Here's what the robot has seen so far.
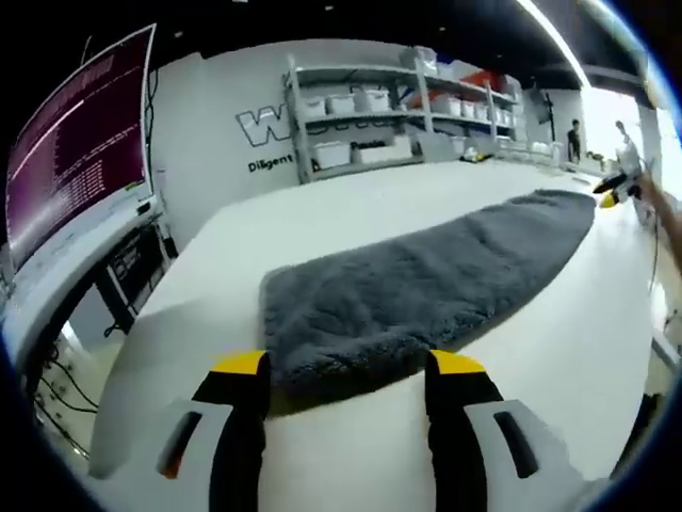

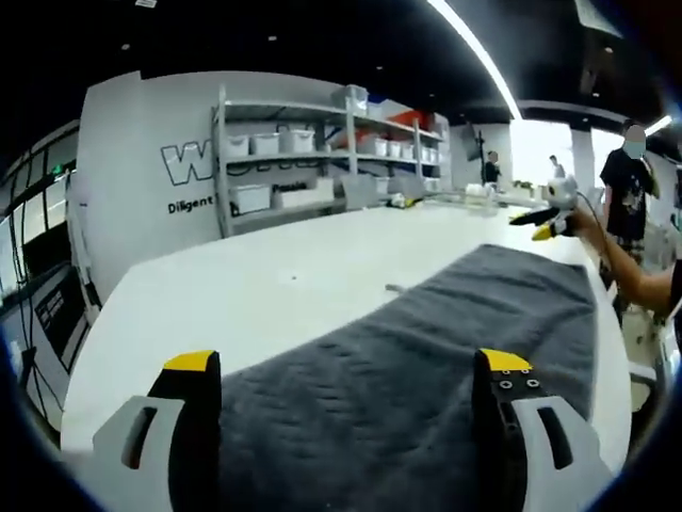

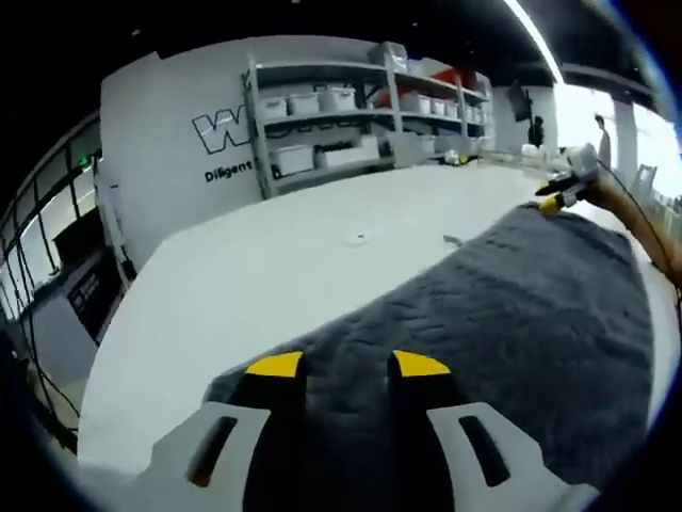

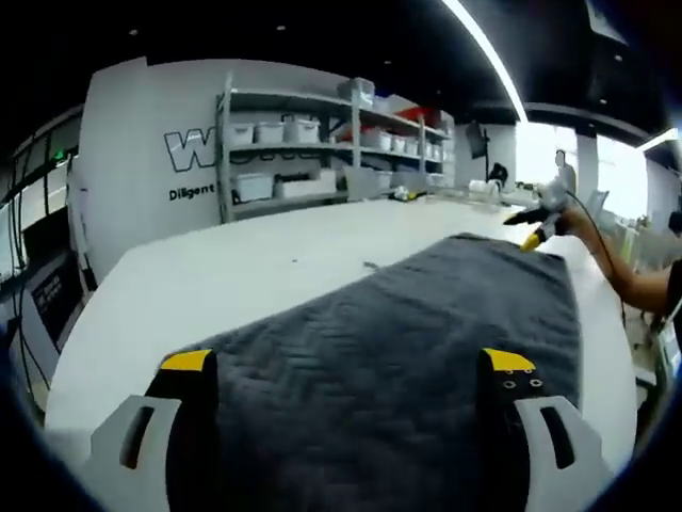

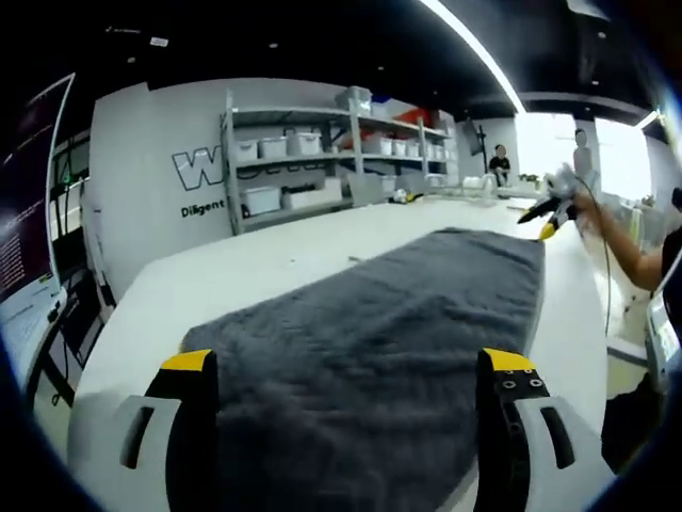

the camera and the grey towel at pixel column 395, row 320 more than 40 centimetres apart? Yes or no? no
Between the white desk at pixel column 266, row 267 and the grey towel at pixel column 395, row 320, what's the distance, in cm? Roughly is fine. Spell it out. thirty-four centimetres
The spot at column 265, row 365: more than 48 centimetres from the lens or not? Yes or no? no
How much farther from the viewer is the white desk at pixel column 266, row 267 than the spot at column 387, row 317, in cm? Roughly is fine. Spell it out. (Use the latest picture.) twenty-three centimetres
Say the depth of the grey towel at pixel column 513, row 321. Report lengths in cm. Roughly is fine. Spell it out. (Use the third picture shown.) fifteen centimetres
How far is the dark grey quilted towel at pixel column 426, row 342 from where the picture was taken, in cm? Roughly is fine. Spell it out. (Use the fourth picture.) twenty centimetres
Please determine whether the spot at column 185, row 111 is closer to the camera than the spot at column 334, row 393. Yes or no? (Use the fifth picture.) no
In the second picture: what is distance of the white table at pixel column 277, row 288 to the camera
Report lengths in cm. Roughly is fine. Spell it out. forty centimetres
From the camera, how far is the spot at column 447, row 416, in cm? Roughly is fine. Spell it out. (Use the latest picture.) twelve centimetres
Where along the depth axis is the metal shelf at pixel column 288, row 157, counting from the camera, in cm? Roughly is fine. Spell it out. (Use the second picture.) two hundred seven centimetres
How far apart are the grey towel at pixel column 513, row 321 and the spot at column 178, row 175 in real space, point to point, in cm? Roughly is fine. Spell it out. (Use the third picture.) two hundred sixty-two centimetres
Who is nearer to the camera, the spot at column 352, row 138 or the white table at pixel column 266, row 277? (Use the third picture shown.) the white table at pixel column 266, row 277
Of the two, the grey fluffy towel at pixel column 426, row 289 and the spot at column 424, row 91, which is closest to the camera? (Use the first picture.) the grey fluffy towel at pixel column 426, row 289
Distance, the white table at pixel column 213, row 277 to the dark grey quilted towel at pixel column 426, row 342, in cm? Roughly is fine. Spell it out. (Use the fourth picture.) thirty-six centimetres
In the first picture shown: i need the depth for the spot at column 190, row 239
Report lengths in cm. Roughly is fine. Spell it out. two hundred nineteen centimetres
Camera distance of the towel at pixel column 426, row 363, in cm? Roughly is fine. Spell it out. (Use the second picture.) twenty centimetres
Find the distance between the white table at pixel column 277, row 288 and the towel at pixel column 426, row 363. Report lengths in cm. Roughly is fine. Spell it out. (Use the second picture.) twenty-nine centimetres
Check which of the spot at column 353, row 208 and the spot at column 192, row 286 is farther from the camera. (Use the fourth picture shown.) the spot at column 353, row 208
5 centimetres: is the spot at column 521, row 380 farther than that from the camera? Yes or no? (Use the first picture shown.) yes
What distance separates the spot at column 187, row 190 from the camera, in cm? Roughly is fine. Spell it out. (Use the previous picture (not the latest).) one hundred ninety-three centimetres
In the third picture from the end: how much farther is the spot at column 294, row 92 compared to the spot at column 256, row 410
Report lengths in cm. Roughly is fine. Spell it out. two hundred six centimetres
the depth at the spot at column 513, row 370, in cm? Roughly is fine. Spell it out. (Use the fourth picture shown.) seven centimetres
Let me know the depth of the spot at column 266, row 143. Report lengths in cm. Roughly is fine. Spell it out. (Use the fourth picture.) one hundred eighty-seven centimetres
